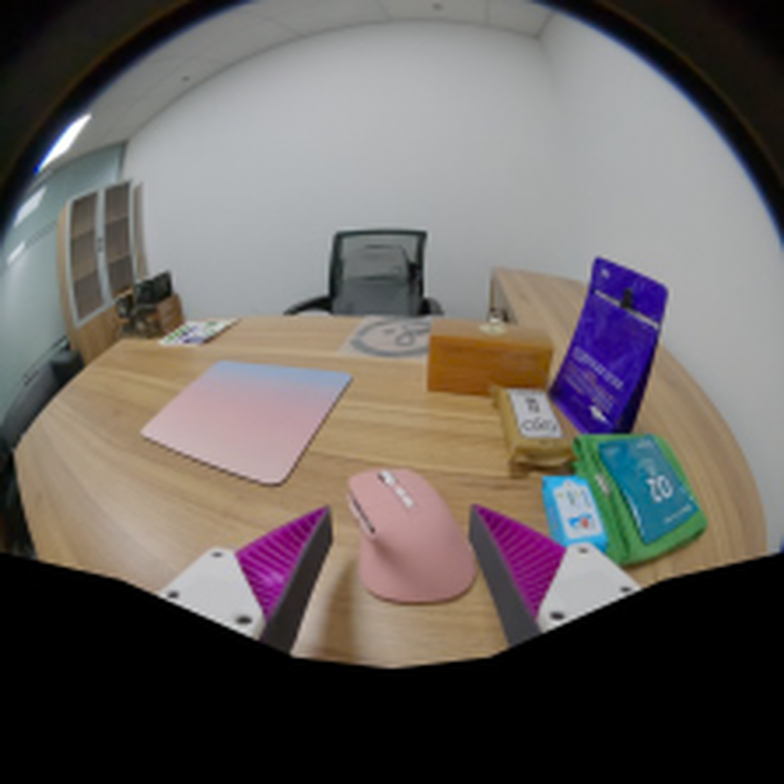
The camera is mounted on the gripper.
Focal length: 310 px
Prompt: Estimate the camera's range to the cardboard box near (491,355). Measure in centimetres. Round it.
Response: ~34cm.

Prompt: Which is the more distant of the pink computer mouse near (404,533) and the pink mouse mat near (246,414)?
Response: The pink mouse mat.

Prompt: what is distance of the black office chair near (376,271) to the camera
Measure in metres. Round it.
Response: ~1.14m.

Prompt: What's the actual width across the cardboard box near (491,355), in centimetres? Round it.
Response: ~9cm.

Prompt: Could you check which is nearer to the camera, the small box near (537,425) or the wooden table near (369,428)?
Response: The small box.

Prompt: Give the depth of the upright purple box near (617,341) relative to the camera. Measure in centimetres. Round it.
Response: ~26cm.

